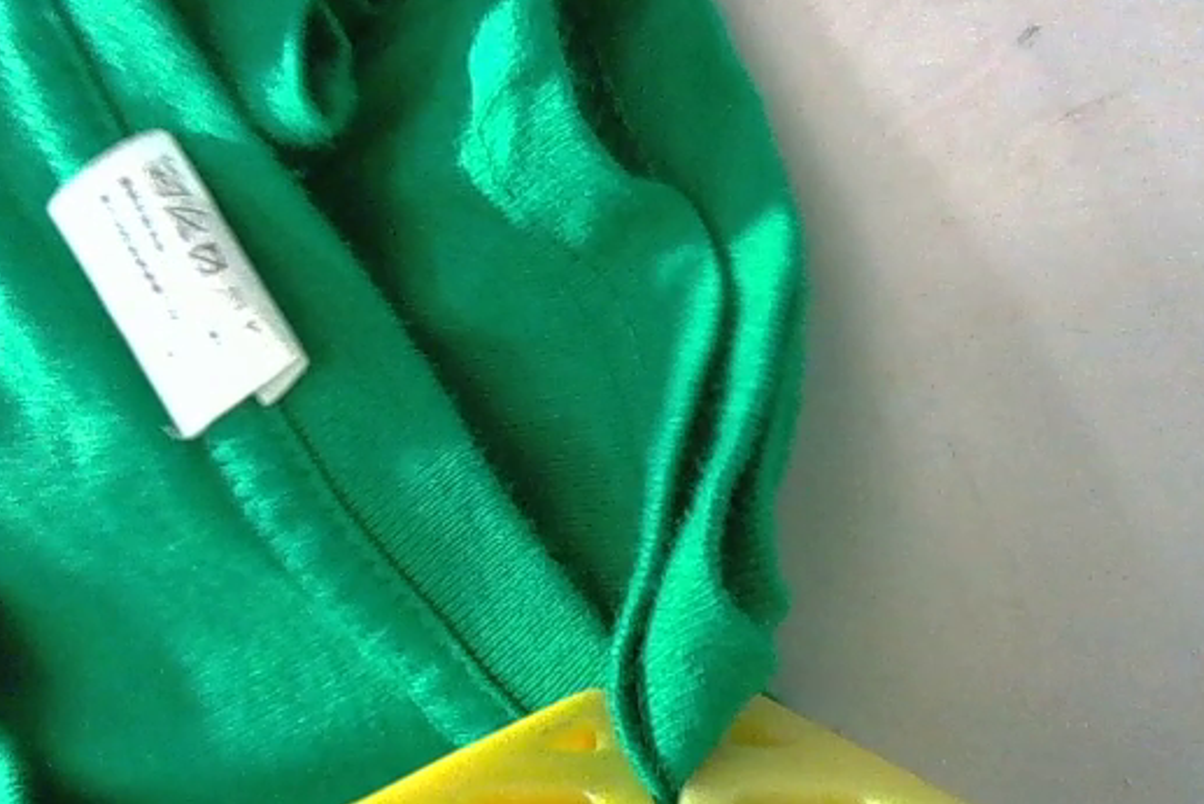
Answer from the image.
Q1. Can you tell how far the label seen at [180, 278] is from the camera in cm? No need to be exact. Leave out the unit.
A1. 10

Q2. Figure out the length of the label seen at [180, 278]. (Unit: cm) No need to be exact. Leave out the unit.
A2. 3

